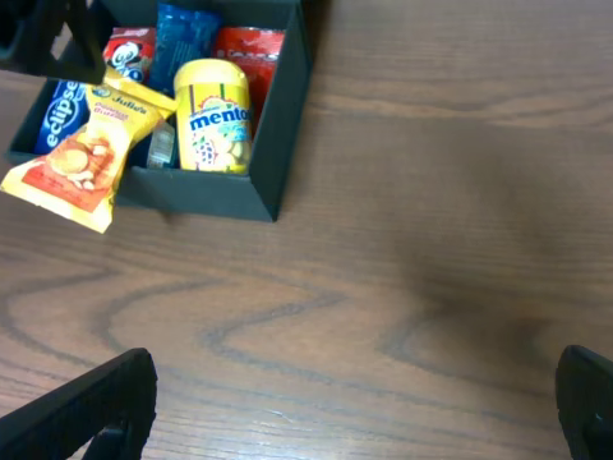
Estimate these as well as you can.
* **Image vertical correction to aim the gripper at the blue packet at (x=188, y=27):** up
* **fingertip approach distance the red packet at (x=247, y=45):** 34.7 centimeters
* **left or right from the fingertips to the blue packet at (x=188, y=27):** left
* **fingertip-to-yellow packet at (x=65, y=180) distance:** 26.7 centimeters
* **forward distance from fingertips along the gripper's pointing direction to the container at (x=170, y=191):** 23.4 centimeters
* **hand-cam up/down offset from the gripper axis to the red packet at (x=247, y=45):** up: 6.6 centimeters
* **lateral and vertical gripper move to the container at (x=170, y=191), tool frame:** left: 14.2 centimeters; down: 3.7 centimeters
